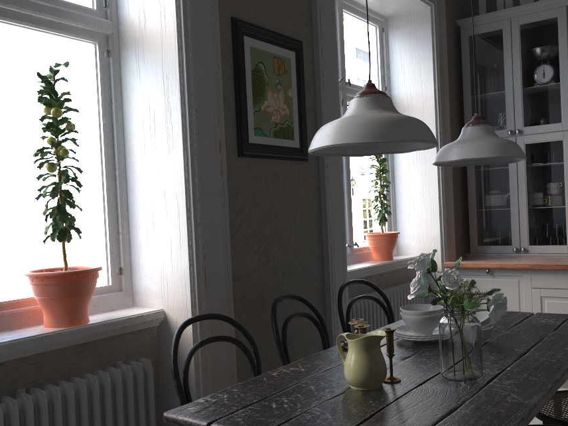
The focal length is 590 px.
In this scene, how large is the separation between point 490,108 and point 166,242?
10.2 feet

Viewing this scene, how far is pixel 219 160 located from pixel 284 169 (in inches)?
18.9

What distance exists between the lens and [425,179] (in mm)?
4415

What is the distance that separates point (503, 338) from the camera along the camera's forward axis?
233 centimetres

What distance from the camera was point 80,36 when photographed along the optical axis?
8.19 feet

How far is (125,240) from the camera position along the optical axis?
2595 millimetres

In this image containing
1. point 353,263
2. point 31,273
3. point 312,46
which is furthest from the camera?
point 353,263

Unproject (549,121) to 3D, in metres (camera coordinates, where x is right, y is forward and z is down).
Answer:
(1.97, 4.27, -0.68)

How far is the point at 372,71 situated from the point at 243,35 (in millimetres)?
9437

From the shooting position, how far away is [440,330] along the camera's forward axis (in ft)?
6.02

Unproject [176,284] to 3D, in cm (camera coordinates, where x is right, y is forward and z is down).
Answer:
(-44, 243, 29)

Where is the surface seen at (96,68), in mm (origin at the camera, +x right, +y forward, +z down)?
(-801, 2586, -618)

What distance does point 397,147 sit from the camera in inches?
73.1

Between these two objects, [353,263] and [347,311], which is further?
[353,263]

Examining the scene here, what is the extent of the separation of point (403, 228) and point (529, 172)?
105 centimetres

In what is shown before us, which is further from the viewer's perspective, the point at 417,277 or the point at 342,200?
the point at 342,200

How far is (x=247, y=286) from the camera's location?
8.69 ft

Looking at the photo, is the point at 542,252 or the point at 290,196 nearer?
the point at 290,196

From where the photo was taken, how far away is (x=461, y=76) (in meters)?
4.81

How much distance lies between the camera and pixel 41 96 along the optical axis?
224cm

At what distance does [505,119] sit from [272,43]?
2408 millimetres

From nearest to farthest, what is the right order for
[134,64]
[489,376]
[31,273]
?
[489,376] < [31,273] < [134,64]

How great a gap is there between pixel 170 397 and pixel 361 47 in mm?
9939
